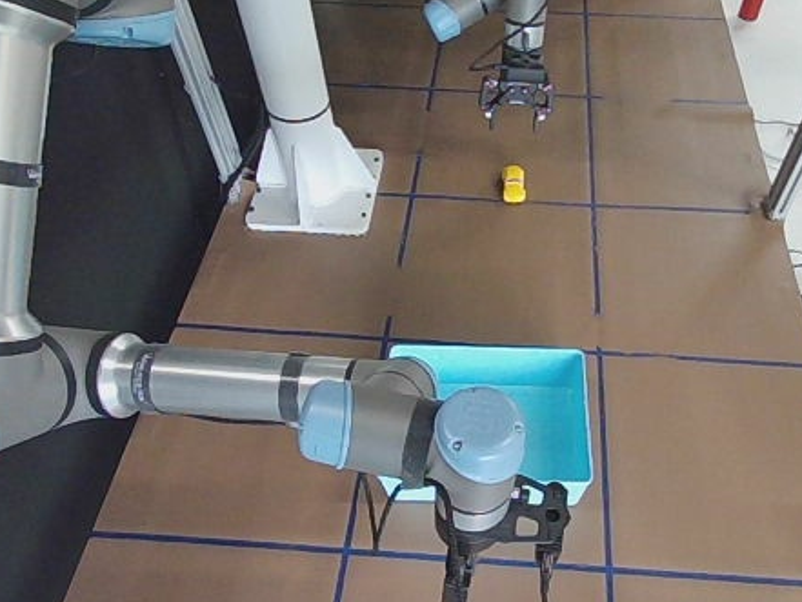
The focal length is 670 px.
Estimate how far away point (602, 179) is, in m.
1.51
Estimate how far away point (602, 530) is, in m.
1.04
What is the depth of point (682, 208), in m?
1.46
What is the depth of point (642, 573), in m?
1.00
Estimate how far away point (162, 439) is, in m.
1.13
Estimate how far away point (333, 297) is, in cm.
131.3
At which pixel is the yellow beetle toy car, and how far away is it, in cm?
(513, 175), 147.1 cm
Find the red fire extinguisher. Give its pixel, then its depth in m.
(751, 6), 2.087 m
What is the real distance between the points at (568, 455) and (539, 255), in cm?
46.0
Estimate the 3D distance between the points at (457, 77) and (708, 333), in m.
0.97
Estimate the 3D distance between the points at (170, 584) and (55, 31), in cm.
75.1
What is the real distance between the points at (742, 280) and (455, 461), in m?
1.00
